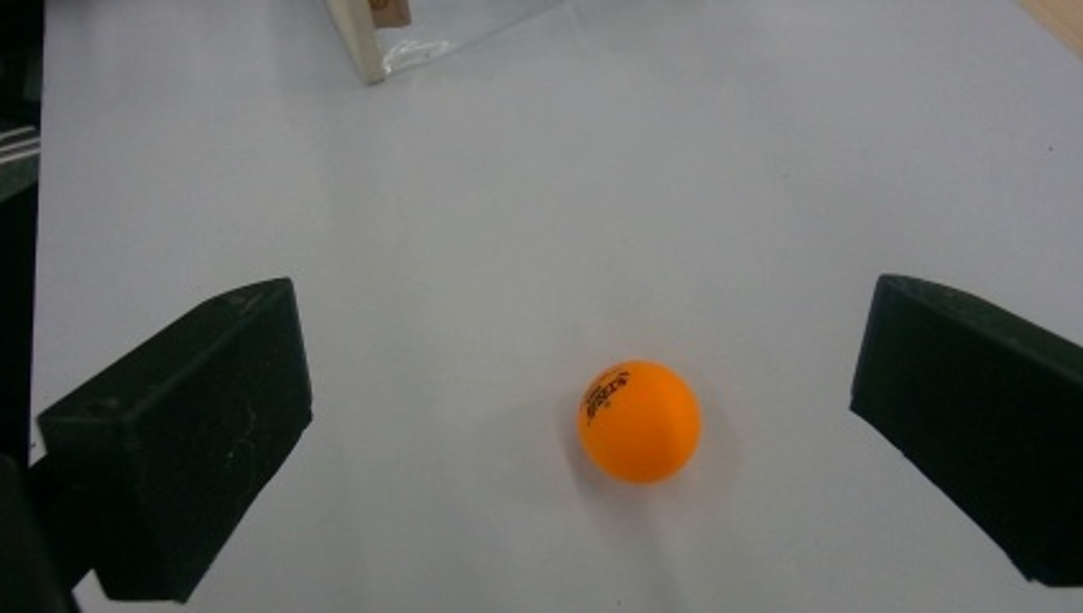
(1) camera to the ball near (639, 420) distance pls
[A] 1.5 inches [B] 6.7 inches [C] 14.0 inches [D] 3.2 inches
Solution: B
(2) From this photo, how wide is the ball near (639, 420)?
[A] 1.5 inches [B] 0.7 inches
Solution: A
